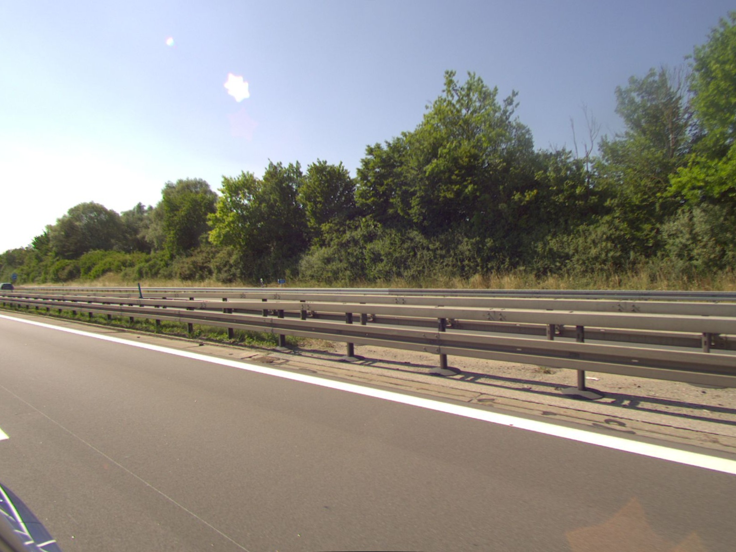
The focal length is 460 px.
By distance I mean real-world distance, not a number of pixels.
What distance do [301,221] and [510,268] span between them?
72.5ft

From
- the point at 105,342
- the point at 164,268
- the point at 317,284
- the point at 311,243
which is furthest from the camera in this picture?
the point at 164,268

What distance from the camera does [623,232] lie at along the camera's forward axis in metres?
22.1

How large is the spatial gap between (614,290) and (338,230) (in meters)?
19.9

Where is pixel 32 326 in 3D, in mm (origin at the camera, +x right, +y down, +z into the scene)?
(-12619, 1853, 17419)

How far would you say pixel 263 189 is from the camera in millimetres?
46874

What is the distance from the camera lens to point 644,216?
21.9 metres

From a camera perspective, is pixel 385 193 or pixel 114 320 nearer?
pixel 114 320

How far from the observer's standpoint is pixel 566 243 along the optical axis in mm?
23713

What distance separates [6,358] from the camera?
9689mm

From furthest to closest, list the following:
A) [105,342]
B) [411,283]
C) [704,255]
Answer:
[411,283] → [704,255] → [105,342]

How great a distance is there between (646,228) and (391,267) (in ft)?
48.1

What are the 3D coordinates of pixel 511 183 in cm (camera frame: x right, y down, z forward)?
(809, -505, 2578)

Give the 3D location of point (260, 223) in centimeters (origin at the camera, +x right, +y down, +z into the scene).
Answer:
(-967, -458, 4135)

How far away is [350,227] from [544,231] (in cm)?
1429

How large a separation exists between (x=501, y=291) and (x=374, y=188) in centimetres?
1259

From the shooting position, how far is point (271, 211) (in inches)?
1612

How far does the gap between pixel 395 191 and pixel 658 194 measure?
15.6m

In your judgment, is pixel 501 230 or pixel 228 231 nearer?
pixel 501 230

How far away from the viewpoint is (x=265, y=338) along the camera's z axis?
10.5 metres

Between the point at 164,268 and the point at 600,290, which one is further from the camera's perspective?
the point at 164,268

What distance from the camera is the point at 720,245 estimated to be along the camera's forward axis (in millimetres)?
19306

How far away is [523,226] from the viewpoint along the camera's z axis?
26605 mm
